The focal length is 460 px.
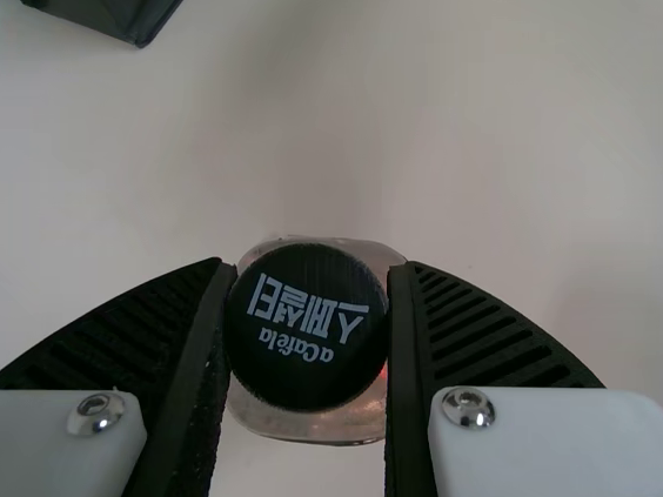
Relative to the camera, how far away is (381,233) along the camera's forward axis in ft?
1.00

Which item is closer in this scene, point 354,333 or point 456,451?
point 456,451

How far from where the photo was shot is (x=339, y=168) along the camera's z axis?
12.62 inches

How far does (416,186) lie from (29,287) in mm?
275

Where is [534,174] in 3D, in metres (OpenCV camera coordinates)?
(0.138, -0.050, 0.304)

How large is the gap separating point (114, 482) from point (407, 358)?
0.05 meters

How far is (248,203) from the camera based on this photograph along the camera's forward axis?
320mm

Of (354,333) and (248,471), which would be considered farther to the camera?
(248,471)

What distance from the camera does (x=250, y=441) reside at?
0.28m

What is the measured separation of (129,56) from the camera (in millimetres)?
370

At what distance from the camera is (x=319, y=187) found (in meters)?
0.32

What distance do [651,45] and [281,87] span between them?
27.7cm

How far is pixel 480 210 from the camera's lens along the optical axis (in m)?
0.30

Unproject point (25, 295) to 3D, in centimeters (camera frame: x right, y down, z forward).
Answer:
(-20.9, 3.2, 31.9)

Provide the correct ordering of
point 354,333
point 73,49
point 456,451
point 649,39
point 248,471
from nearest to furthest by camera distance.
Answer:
point 456,451
point 354,333
point 248,471
point 649,39
point 73,49

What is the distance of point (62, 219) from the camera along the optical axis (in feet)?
1.09

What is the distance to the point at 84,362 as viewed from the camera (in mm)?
85

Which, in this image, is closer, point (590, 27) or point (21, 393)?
point (21, 393)

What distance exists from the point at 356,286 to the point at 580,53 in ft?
1.04

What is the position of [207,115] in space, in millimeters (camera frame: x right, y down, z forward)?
(-94, -101, 345)

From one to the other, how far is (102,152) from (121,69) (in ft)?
0.24

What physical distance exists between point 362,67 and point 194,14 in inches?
6.02

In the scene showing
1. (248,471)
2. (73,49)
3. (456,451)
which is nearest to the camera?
(456,451)
